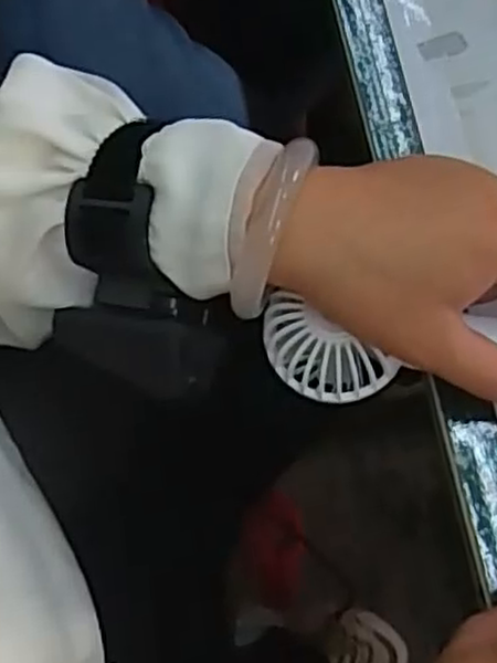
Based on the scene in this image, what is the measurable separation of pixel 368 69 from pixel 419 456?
0.735m

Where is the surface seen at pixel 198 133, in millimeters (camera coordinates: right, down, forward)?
(-18, -74, 290)

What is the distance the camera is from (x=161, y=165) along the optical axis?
0.936ft

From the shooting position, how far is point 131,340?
0.311 m

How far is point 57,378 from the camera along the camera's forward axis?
3.492 feet

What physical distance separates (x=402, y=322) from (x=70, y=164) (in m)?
0.136

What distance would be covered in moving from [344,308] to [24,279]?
12.4cm

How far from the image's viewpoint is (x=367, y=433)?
3.447 feet

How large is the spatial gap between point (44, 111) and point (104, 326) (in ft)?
0.280

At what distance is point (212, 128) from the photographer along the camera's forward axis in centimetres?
29.2

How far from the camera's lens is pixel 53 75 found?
1.041 feet

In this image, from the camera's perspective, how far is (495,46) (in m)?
0.365

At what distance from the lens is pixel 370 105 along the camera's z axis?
1.198 ft

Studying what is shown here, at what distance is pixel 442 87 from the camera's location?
36.3 centimetres

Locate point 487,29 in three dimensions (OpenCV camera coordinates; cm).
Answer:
(11.9, -15.1, 36.9)

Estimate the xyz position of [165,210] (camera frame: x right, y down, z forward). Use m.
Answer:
(-0.029, -0.044, 0.286)
